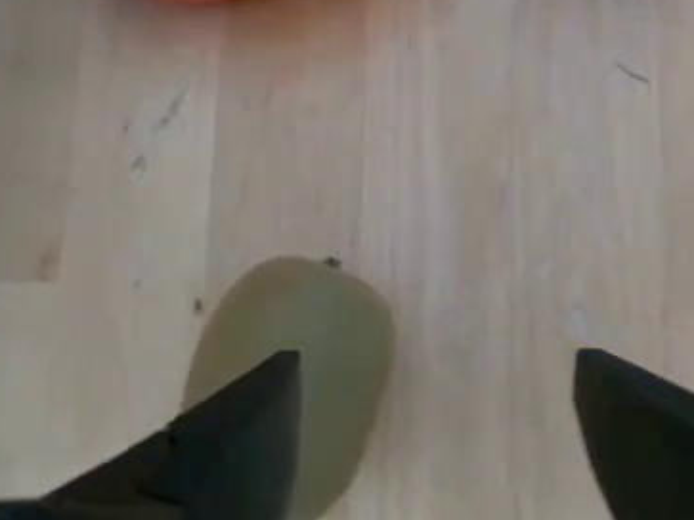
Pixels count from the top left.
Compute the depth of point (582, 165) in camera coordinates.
18 cm
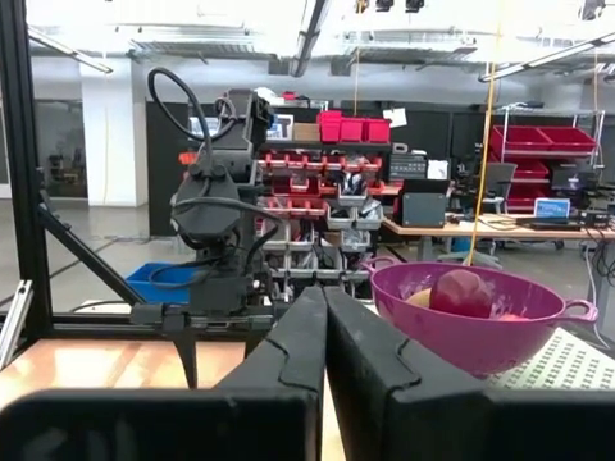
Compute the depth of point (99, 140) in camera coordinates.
532 cm
